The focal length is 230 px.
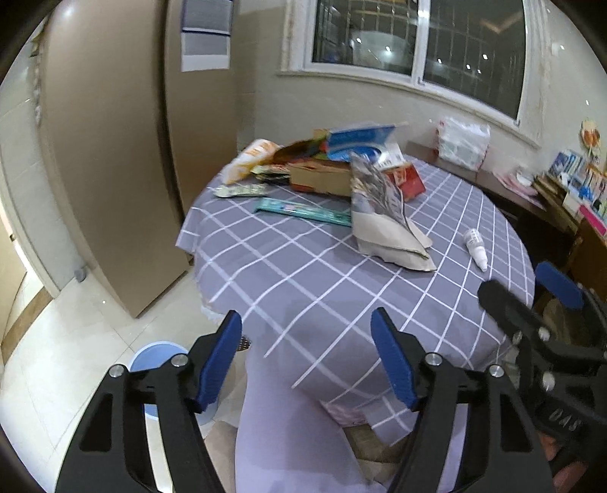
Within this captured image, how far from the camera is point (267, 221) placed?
0.256 meters

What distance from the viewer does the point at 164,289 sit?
96.3 cm

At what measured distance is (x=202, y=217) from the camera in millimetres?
266

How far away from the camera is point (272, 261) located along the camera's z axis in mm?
209

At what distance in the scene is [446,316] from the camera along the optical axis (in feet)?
0.555

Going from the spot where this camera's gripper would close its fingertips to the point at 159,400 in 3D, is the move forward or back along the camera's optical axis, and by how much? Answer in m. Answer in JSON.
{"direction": "back", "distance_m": 0.082}

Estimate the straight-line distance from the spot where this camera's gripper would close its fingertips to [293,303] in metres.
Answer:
0.048

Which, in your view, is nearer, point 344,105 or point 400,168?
point 400,168

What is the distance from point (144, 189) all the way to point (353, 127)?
80.4cm

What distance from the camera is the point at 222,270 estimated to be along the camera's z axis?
7.82 inches

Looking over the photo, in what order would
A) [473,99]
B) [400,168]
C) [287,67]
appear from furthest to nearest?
[287,67] > [473,99] > [400,168]

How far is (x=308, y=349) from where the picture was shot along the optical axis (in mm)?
158

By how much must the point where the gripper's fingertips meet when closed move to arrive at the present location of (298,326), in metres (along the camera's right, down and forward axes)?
(-0.005, 0.020, 0.036)

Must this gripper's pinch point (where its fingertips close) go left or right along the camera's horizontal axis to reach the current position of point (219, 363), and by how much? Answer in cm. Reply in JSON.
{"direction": "left", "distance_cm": 3.3}

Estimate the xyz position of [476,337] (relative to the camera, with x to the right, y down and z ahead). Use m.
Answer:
(0.146, 0.072, 0.151)

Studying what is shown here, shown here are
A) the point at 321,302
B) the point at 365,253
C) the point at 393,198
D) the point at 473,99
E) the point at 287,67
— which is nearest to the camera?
the point at 321,302

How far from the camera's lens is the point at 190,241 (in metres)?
0.314

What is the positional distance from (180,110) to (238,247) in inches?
33.41

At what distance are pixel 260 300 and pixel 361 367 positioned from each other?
0.092 metres

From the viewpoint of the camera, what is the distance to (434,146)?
1.030 m

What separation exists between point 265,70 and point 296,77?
23.0 cm

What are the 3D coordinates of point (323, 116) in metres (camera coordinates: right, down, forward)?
(0.103, -0.808, 1.211)

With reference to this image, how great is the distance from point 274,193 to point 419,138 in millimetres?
1127

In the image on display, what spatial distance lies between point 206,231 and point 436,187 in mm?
411

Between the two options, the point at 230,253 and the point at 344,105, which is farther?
the point at 344,105

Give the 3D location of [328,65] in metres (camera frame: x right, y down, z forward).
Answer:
(0.137, -1.152, 1.082)

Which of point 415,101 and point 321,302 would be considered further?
point 415,101
